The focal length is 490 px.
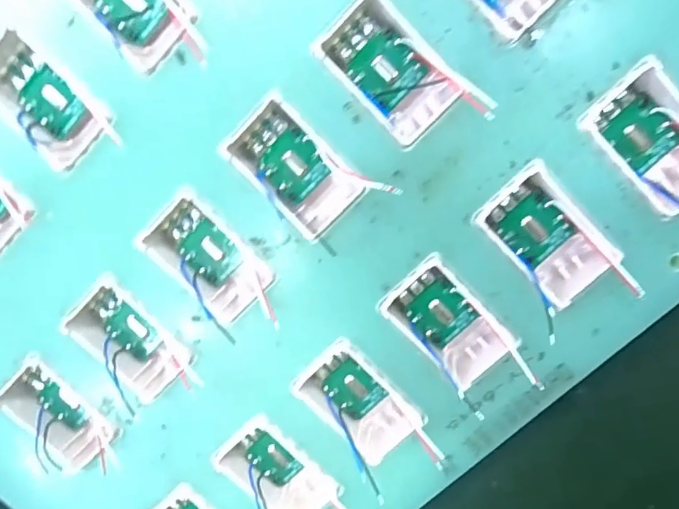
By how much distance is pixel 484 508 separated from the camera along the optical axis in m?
0.172

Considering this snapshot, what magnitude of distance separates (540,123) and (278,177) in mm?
65

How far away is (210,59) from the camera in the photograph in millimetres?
113

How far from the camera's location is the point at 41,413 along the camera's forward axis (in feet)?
0.473

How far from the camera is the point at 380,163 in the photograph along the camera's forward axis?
4.66 inches

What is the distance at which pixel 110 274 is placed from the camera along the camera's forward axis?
0.128m

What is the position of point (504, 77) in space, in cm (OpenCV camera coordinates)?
(3.8, -4.0, 11.3)

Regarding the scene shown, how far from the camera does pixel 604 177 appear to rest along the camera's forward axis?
0.381 feet

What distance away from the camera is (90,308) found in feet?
0.452

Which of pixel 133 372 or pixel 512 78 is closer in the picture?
pixel 512 78

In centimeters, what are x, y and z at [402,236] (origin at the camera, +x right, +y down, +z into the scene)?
(1.6, -0.5, 12.2)

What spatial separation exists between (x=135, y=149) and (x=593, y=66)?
0.109 metres

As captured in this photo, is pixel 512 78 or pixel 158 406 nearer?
pixel 512 78

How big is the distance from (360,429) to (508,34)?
0.358 feet

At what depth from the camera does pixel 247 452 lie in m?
0.146

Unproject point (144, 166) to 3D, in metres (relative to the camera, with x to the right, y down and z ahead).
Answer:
(-0.049, -0.022, 0.123)

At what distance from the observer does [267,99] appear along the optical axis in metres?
0.115

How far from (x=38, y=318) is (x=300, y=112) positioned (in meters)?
0.089

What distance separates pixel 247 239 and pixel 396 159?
42 mm

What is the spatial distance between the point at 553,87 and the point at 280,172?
0.068 m
